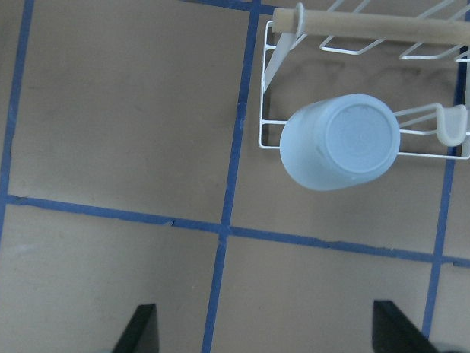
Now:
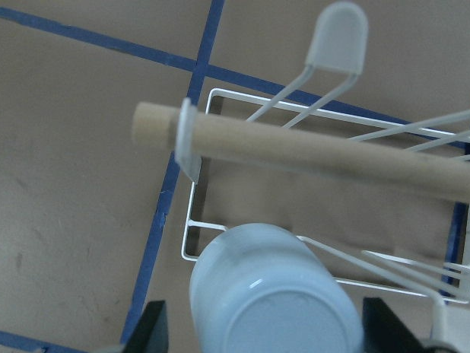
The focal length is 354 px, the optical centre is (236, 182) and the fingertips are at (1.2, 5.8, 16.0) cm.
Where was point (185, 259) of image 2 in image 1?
[262, 147]
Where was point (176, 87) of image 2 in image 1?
[239, 24]
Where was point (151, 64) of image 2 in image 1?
[218, 9]
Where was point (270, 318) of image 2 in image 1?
[349, 119]
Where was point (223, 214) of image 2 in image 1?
[285, 114]
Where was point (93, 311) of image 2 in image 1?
[201, 193]
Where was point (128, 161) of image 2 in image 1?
[211, 83]
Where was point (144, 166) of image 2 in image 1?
[223, 85]
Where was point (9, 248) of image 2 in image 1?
[138, 154]
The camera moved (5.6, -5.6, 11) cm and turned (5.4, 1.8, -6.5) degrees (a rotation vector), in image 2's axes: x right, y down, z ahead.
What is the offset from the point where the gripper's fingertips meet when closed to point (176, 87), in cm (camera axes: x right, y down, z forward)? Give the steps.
In image 1: (239, 24)
Lens distortion: small
Corrected for the turn = (239, 24) rotated by (-5.4, -1.8, 6.5) degrees = (243, 63)
Parallax in x = 243 − 176 = 67 px
Pixels from centre = 243 − 236 = 7 px
Depth = (focal length × move right − pixels from centre × move ahead) ÷ parallax = (354 × 5.6 − 7 × 11) ÷ 67 = (1982.4 − 77) ÷ 67 = 1905.4 ÷ 67 = 28.4 cm
Right of the camera = (x − centre x) × depth ÷ focal length = (176 − 236) × 28.4 ÷ 354 = -4.8 cm
Down from the camera = (y − centre y) × depth ÷ focal length = (87 − 182) × 28.4 ÷ 354 = -7.6 cm
Offset = (right, down, depth) − fingertips = (-4.8, -7.6, 28.4) − (1.2, 5.8, 16.0) = (-6.0, -13.4, 12.4) cm
Would closing now pinch that exact spot? no
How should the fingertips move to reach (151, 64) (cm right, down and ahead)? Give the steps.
In image 1: (218, 9)
Lens distortion: small
Corrected for the turn = (218, 9) rotated by (-5.4, -1.8, 6.5) degrees = (225, 47)
Parallax in x = 225 − 151 = 74 px
Pixels from centre = 225 − 236 = -11 px
Depth = (focal length × move right − pixels from centre × move ahead) ÷ parallax = (354 × 5.6 − (-11) × 11) ÷ 74 = (1982.4 − (-121)) ÷ 74 = 2103.4 ÷ 74 = 28.4 cm
Right of the camera = (x − centre x) × depth ÷ focal length = (151 − 236) × 28.4 ÷ 354 = -6.8 cm
Down from the camera = (y − centre y) × depth ÷ focal length = (64 − 182) × 28.4 ÷ 354 = -9.5 cm
Offset = (right, down, depth) − fingertips = (-6.8, -9.5, 28.4) − (1.2, 5.8, 16.0) = (-8.0, -15.3, 12.4) cm
Would closing now pinch that exact spot? no
